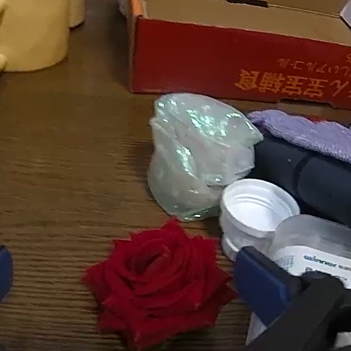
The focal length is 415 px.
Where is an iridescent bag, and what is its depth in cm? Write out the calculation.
Location: (198, 153)
Edge pixels: (152, 144), (247, 175)
Size in the image = √((247 - 152)² + (175 - 144)²) = 100 px
Real size ≈ 5.3 cm
Depth = focal length · real size / size in the image = 415 · 5.3 / 100 = 22.0 cm
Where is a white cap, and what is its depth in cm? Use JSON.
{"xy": [259, 209], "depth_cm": 19.5}
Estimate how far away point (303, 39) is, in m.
0.30
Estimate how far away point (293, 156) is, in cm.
20.2
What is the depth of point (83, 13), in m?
0.48
